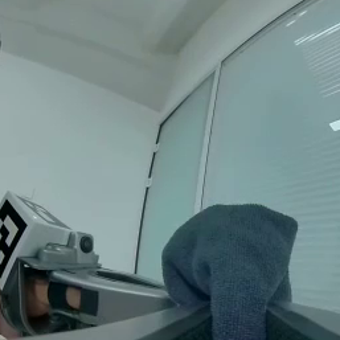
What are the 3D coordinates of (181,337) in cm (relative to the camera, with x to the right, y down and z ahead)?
(0.0, 6.3, 6.2)

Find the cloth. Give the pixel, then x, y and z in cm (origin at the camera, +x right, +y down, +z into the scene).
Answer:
(231, 297), at (2.5, 5.7, 7.6)

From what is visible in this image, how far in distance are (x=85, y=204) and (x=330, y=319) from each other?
5.811 ft

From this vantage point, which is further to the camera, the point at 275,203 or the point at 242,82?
the point at 242,82

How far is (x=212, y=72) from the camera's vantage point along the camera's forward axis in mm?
1259

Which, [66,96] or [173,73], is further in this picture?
[173,73]

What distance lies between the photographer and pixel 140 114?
2.00m

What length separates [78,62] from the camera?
196.1 cm

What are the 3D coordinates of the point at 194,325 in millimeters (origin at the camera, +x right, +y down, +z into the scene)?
(6, 64, 69)

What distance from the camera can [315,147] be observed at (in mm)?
458

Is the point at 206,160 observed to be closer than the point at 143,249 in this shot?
Yes

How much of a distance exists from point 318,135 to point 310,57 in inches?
13.45

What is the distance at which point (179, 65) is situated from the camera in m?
2.11

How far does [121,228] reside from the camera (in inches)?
65.86

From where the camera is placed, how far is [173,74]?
7.108 ft

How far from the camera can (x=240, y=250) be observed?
8.8cm

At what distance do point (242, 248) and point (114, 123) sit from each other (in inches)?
75.88

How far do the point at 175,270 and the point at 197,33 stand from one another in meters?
2.40
